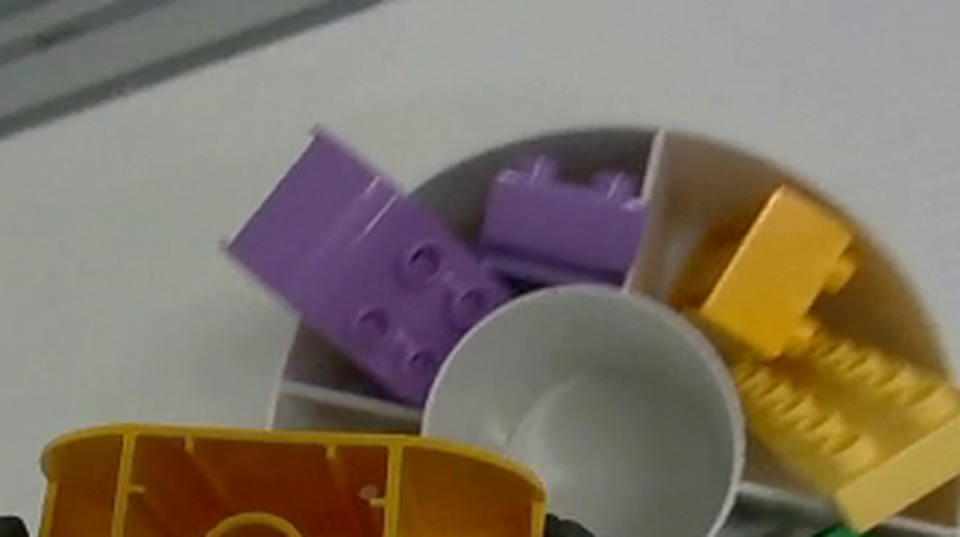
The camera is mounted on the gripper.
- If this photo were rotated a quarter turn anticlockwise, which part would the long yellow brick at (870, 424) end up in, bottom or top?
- top
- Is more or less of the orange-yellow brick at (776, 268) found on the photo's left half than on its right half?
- less
